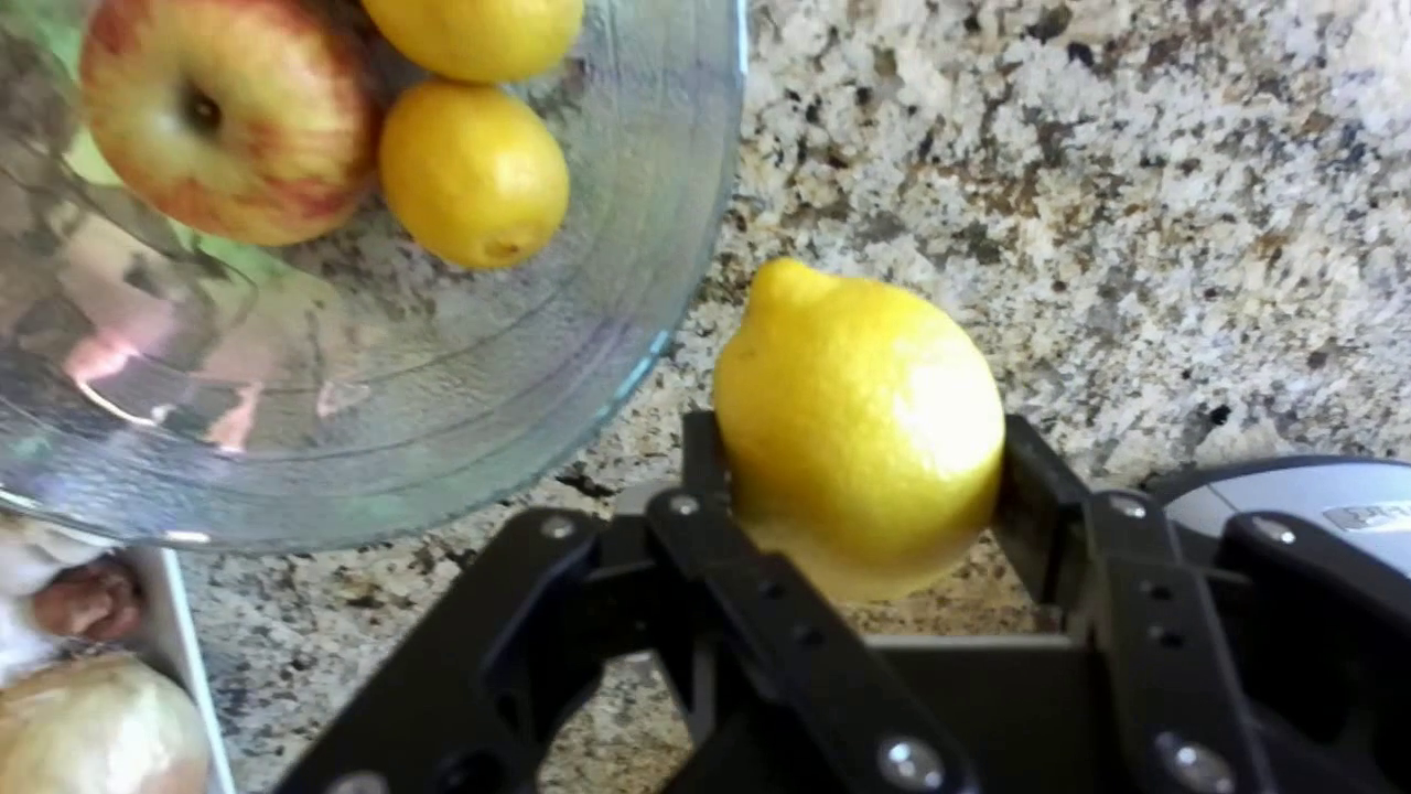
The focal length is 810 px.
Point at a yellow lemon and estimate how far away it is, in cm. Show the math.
Position in the image: (850, 374)
Endpoints: (713, 405), (998, 478)
Apparent span = √((998 - 713)² + (478 - 405)²) = 294 px
Actual span ≈ 5.6 cm
Distance from the camera = focal length · actual span / apparent span = 810 · 5.6 / 294 = 15.4 cm
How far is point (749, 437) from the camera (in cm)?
15.2
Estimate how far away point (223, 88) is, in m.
0.227
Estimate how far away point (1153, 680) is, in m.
0.080
